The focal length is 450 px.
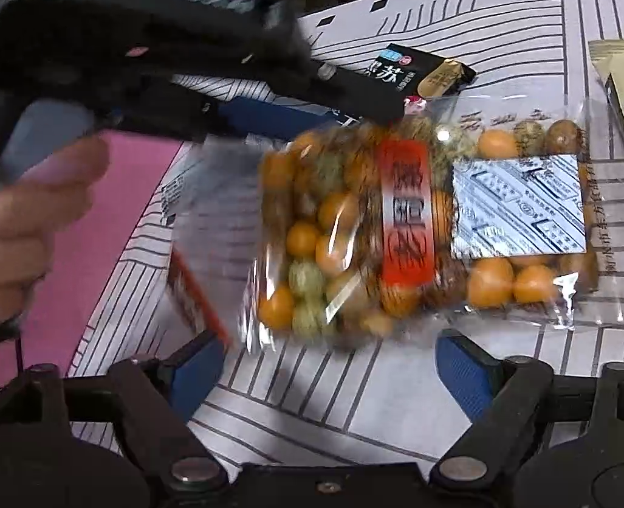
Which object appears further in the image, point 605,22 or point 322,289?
point 605,22

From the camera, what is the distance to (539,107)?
17.2 centimetres

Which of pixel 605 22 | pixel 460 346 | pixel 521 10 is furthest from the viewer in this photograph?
pixel 521 10

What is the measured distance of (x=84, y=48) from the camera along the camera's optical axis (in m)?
0.106

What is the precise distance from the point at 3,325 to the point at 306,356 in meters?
0.117

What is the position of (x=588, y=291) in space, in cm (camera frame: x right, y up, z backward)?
(8.7, -1.3, -12.4)

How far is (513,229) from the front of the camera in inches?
5.39

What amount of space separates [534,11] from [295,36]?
0.175m

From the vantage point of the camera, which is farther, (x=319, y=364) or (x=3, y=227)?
(x=319, y=364)

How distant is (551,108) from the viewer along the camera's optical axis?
0.168 metres

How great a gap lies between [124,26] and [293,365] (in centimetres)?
13.2

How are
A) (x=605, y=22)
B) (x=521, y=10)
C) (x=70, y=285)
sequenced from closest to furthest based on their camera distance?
(x=605, y=22), (x=521, y=10), (x=70, y=285)

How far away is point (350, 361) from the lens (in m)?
0.161

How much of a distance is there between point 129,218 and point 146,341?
0.418ft

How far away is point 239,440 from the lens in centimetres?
16.8

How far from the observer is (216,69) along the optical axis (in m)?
0.126

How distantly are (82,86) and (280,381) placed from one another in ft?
0.421

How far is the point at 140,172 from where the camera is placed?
1.098ft

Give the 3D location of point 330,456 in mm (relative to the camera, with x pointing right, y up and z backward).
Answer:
(6, -69, -145)

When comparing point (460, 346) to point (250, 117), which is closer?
point (460, 346)

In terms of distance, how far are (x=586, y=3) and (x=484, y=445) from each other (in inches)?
9.62

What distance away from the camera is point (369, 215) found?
0.511ft

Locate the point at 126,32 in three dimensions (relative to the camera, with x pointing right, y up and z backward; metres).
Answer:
(-0.049, 0.057, -0.102)
